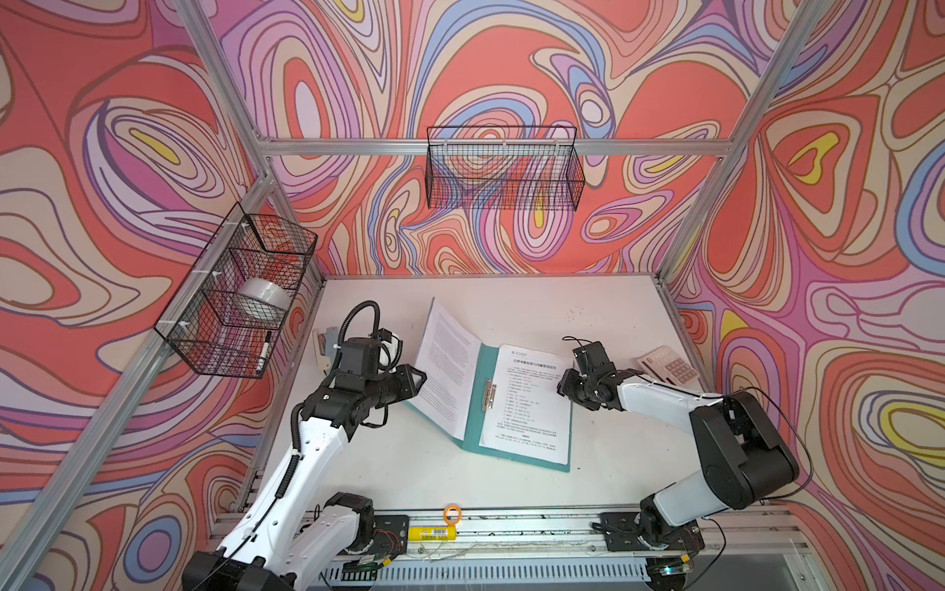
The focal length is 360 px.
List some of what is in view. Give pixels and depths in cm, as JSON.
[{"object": "white tape roll", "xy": [272, 292], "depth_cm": 77.2}, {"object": "orange ring", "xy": [450, 507], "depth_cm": 77.1}]
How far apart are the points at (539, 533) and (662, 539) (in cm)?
23.5
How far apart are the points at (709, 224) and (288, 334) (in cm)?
128.7
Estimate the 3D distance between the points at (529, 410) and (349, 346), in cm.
51.3
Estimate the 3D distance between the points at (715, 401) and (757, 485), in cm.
10.9
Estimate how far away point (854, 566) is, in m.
0.65
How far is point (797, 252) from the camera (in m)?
0.75
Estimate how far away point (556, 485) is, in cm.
81.8
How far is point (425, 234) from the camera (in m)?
1.15
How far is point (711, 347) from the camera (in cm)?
103.5
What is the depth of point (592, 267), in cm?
127.2
